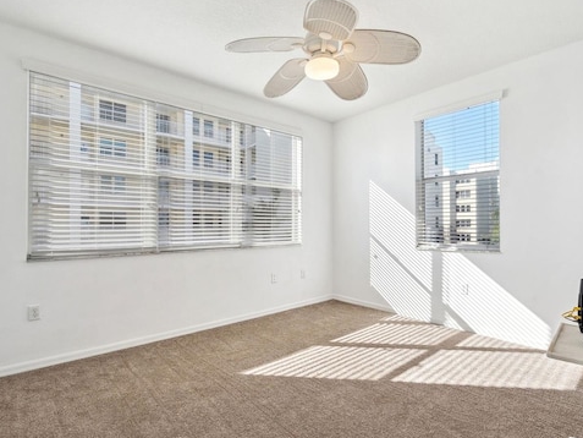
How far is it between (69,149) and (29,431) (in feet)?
6.87

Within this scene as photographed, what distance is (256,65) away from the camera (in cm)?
340

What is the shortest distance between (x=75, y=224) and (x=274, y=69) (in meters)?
2.25

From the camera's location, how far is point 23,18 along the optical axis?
2.78 metres

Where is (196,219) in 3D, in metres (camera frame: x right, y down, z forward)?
(-1.00, 0.01, 3.85)

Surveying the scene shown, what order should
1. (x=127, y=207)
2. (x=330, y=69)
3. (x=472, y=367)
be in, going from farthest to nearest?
(x=127, y=207) → (x=472, y=367) → (x=330, y=69)

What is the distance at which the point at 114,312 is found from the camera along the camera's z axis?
10.7ft

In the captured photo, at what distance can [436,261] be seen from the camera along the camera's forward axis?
3.90 m

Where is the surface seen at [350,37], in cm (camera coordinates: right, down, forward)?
(35, -105, 206)

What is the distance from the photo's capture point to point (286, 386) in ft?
7.99

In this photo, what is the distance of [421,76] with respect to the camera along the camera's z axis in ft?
11.7

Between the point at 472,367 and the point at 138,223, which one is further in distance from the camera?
the point at 138,223

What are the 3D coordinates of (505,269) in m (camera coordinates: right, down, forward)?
(2.08, 0.49, 3.31)

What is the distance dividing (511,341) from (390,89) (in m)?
2.88

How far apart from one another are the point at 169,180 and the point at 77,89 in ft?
3.43

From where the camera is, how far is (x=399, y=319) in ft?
13.3

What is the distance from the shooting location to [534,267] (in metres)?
3.11

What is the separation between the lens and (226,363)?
287cm

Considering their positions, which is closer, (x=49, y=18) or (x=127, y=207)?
(x=49, y=18)

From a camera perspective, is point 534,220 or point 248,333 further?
point 248,333

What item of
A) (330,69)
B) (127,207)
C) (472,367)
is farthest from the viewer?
(127,207)

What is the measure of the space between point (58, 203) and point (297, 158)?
9.11 ft

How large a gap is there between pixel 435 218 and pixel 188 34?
3056 millimetres
